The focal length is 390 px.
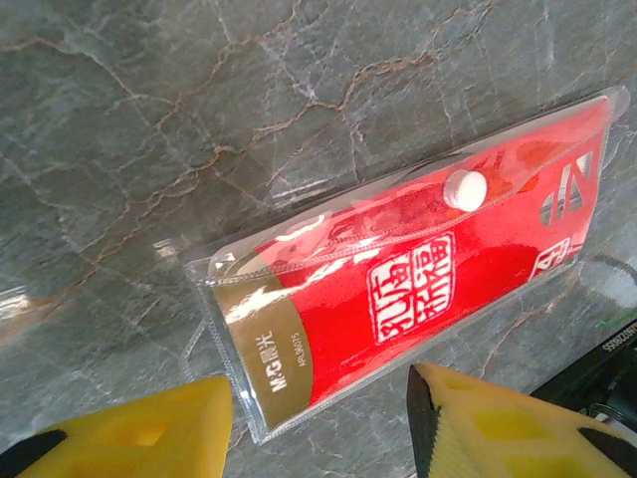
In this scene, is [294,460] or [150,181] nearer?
[150,181]

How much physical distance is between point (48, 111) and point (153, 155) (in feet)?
0.065

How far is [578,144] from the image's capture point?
14.6cm

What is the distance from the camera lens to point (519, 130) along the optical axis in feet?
0.436

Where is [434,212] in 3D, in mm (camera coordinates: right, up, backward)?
(37, 8, -121)

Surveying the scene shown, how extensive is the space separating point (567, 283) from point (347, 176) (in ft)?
0.552

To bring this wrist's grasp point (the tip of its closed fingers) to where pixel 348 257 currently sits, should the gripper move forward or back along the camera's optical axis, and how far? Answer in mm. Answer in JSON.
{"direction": "forward", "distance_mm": 20}

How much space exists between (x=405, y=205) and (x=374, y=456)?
0.462 feet

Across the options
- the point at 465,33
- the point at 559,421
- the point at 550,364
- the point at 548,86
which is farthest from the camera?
the point at 550,364

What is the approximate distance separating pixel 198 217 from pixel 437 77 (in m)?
0.076

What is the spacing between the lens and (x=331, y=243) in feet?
0.361

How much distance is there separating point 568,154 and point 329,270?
10.5 cm

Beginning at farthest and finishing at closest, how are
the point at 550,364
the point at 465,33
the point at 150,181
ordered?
the point at 550,364, the point at 465,33, the point at 150,181

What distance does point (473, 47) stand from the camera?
11.1 cm

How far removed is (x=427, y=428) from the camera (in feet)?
0.258

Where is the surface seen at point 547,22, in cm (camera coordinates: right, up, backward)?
(7.3, 6.8, -12.1)

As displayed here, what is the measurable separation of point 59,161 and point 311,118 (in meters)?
0.056

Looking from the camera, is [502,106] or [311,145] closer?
[311,145]

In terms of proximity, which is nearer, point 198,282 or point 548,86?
point 198,282

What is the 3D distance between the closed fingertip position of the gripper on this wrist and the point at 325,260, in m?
0.034

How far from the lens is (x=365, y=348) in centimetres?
13.3

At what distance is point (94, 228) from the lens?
8.5cm

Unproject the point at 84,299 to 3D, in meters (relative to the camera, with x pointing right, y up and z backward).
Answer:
(-0.053, -0.014, -0.090)

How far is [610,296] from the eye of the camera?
0.818 feet

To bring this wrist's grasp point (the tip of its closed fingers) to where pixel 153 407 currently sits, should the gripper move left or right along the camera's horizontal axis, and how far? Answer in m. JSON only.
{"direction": "left", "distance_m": 0.031}

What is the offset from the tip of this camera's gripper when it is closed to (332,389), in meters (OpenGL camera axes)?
(0.006, -0.018, -0.043)

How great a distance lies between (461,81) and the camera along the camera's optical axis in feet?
0.376
